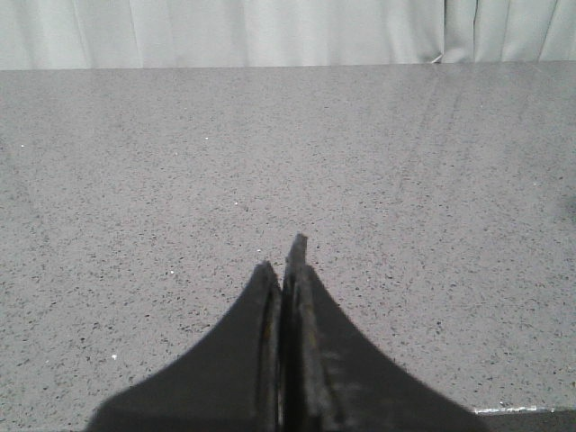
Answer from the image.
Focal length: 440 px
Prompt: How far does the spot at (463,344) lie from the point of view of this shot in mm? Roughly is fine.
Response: 293mm.

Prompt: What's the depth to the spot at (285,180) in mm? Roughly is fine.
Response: 465mm.

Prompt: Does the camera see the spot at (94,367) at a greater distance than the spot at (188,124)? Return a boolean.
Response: False

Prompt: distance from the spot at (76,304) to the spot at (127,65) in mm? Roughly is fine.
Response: 555mm.

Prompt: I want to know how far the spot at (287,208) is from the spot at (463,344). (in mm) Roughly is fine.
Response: 193mm.

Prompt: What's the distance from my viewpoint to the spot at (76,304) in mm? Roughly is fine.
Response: 324mm.

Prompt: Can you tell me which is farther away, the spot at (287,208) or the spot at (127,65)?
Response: The spot at (127,65).

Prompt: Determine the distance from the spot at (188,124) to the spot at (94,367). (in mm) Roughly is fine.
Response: 361mm.

